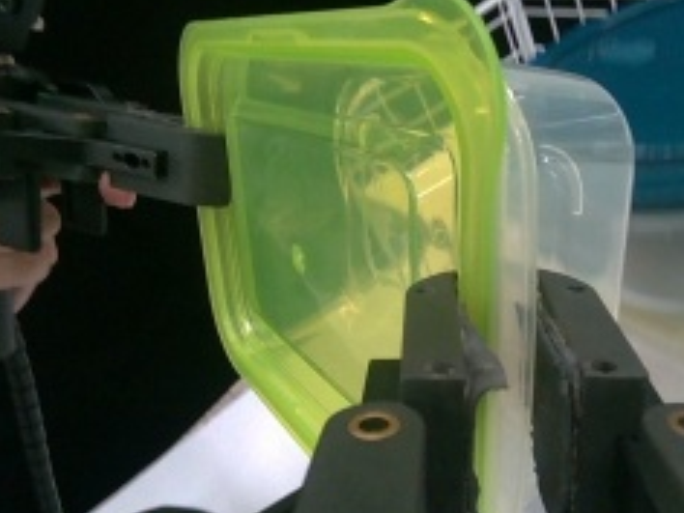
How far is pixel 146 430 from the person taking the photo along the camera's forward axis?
1.249 metres

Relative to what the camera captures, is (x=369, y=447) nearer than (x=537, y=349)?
Yes

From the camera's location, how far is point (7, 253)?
0.250m

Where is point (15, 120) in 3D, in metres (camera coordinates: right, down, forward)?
(-0.099, -0.042, 0.214)

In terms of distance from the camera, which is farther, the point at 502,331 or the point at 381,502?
the point at 502,331

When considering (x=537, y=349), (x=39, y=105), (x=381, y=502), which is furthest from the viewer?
(x=39, y=105)

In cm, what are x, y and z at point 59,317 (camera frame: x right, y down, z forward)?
(-45.4, 10.1, 110.7)

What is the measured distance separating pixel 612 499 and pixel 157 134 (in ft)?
0.591

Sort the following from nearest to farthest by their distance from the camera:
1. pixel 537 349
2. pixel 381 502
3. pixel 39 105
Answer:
pixel 381 502
pixel 537 349
pixel 39 105

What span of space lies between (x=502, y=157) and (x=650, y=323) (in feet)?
0.515

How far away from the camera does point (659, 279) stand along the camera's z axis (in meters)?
0.207

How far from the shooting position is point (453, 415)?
73mm

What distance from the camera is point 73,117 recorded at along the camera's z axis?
0.218 meters

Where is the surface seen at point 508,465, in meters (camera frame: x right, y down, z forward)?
(0.025, 0.031, 0.090)

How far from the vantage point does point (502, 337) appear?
9.1 cm

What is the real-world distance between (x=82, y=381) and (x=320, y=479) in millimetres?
1194

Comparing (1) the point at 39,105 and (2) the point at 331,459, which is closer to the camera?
(2) the point at 331,459

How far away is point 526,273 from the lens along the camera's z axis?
90mm

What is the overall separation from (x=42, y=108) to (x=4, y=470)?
115.3 cm

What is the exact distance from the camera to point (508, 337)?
9.0 cm

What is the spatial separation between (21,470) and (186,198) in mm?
1177

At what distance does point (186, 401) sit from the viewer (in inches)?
50.14
